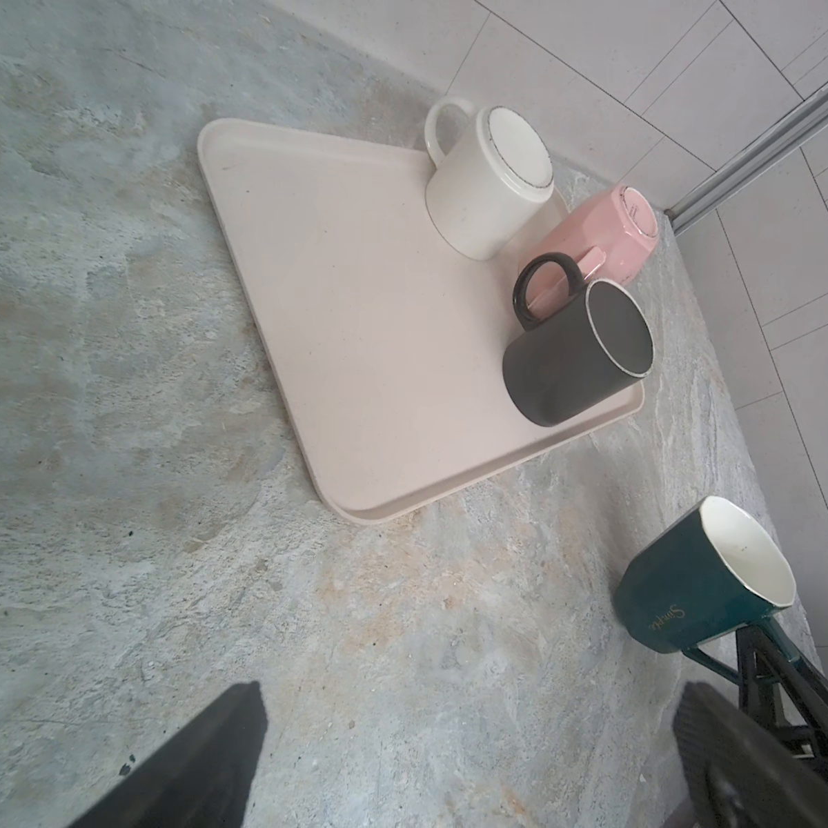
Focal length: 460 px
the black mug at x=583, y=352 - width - 0.11 m
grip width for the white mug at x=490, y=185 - 0.10 m
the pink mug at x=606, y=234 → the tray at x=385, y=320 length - 0.19 m
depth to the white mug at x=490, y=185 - 0.36 m
